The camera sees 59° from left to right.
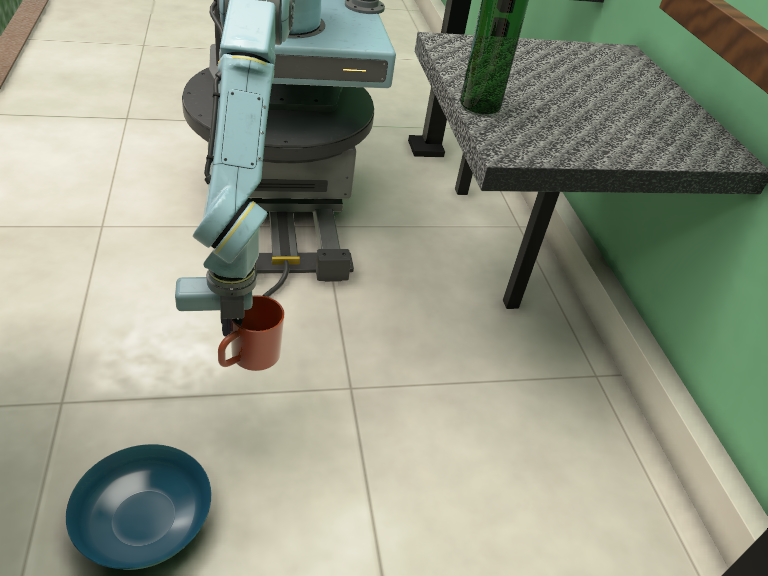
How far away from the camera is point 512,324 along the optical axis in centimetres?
143.9

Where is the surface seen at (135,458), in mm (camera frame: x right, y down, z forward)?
(-388, 266, 1050)

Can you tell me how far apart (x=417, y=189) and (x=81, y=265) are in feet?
2.769

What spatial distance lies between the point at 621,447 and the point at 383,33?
3.093ft

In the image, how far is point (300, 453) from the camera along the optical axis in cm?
113.4

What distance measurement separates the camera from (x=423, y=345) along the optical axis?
4.460 feet

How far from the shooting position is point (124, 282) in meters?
1.387

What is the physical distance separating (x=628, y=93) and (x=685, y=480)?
684 mm

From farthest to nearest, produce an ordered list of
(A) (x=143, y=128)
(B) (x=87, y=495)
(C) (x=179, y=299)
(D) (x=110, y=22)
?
(D) (x=110, y=22) > (A) (x=143, y=128) > (B) (x=87, y=495) > (C) (x=179, y=299)

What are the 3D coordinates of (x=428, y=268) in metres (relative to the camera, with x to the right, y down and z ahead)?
(0.102, -0.045, 1.546)

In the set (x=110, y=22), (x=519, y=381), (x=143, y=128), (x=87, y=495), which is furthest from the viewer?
(x=110, y=22)

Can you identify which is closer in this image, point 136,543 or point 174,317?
point 136,543

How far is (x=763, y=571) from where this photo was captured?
2.295 feet

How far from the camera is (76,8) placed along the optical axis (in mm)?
2393

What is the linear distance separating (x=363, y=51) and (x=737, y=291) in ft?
2.651

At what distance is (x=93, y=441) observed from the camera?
1.101m

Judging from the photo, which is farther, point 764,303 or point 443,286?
point 443,286

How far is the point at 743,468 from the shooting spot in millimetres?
1098

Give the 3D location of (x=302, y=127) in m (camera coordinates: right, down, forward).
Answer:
(-0.176, -0.347, 1.454)

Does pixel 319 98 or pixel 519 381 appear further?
pixel 319 98

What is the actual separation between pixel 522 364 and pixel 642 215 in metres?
0.387

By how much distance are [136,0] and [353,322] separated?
182.8 centimetres

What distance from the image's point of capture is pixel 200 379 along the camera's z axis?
48.20 inches
